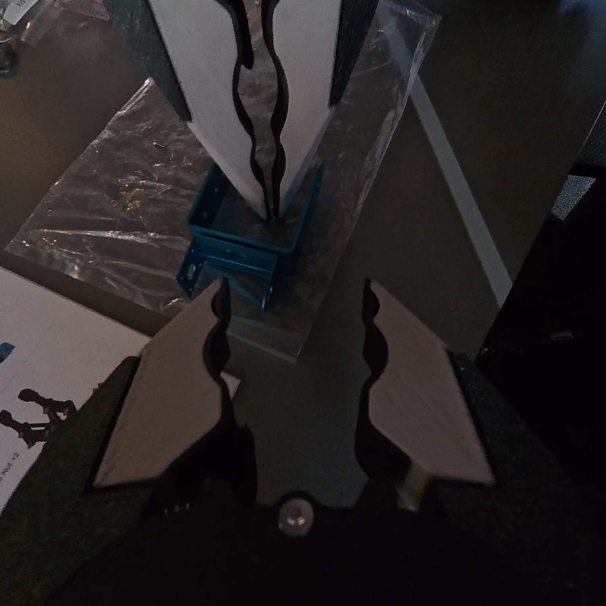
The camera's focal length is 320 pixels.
### Need to know the nearer one: the point at column 378, row 452 or the point at column 292, row 413.
point at column 378, row 452

### Need to know the nearer one: the point at column 603, row 527 or the point at column 66, row 70.
point at column 603, row 527

### Need to know the nearer one: the point at column 483, row 67 or the point at column 32, row 599.
point at column 32, row 599

